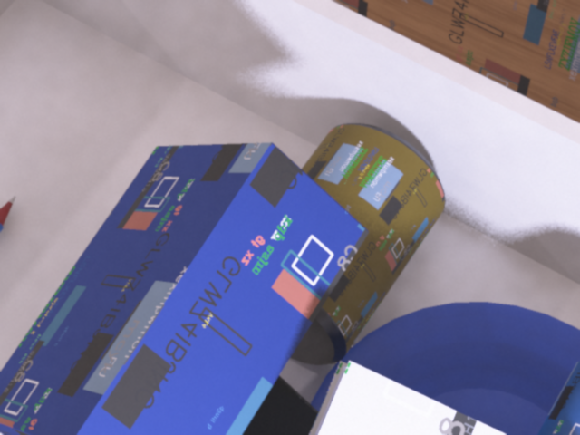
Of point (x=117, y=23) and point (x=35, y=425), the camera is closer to point (x=35, y=425).
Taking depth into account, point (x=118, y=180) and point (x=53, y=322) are 0.171 m apart.
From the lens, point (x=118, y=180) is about 0.879 m away.
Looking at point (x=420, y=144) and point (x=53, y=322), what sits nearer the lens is point (x=53, y=322).
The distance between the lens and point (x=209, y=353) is 0.665 m.
